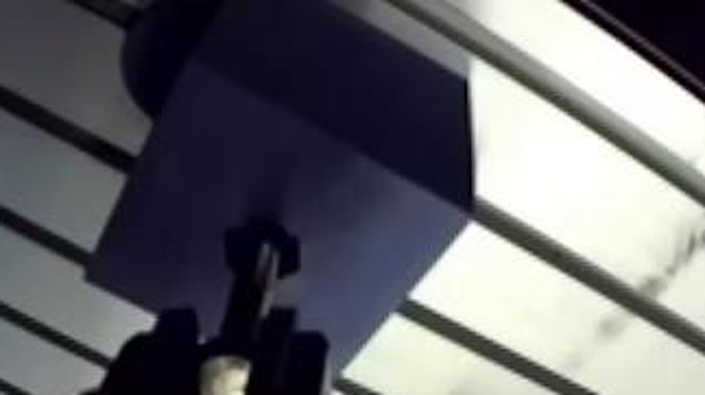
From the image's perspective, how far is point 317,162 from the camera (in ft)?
0.616

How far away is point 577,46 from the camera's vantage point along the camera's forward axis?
238 millimetres

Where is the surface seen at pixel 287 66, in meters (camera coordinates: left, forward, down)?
(0.015, 0.196, -0.031)

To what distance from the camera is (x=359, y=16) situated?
0.788ft

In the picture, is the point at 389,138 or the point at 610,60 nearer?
the point at 389,138

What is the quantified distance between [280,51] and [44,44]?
10.0cm

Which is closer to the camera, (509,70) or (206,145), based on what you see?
(206,145)

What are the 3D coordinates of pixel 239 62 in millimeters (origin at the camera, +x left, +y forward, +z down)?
(25, 186, -31)

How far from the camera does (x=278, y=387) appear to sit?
0.138 m

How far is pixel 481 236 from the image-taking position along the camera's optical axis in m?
0.280

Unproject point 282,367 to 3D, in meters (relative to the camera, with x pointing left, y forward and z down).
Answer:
(0.012, 0.146, 0.030)

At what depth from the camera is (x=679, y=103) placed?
0.797 ft

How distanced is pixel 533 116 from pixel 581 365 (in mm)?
110

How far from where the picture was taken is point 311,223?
0.648ft

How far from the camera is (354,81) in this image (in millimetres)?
208

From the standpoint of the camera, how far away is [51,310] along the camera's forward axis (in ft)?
1.058

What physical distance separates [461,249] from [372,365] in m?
0.067

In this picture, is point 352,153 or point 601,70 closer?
point 352,153

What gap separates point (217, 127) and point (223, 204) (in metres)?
0.021

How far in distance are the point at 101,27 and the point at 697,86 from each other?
0.188 m

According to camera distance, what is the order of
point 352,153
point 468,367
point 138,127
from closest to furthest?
point 352,153 → point 138,127 → point 468,367

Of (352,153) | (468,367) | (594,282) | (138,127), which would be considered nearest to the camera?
(352,153)

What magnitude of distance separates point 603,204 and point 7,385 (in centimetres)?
27.4
